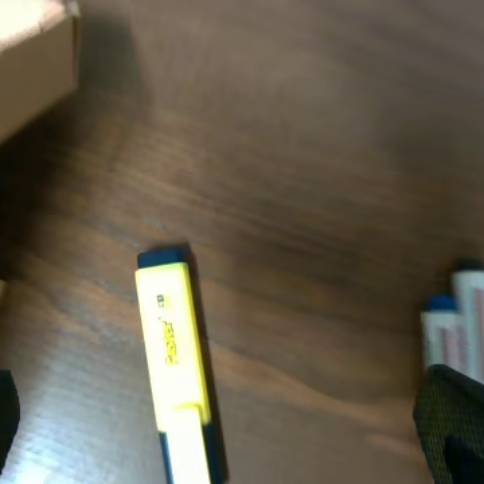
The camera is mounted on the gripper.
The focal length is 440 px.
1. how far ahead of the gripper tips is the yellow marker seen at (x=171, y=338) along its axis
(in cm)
Around 9.8 cm.
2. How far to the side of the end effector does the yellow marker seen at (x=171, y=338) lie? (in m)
0.019 m to the left.
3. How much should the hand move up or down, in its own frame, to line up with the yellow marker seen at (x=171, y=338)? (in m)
0.058 m down.
